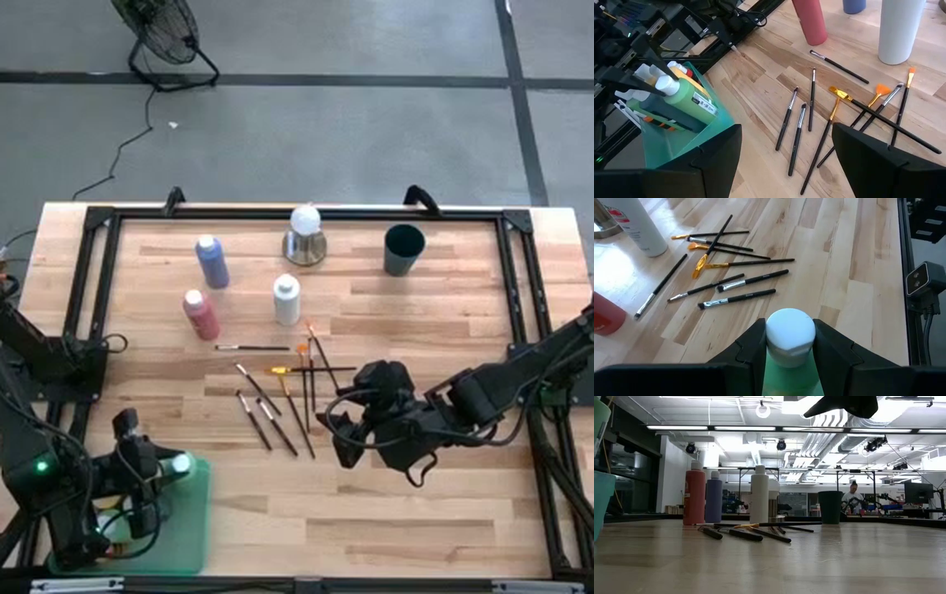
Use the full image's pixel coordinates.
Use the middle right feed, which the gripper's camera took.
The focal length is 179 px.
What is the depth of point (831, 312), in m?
0.291
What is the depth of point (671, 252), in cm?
37.1
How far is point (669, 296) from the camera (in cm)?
31.2
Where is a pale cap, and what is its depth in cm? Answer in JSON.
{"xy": [790, 349], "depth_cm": 8.8}
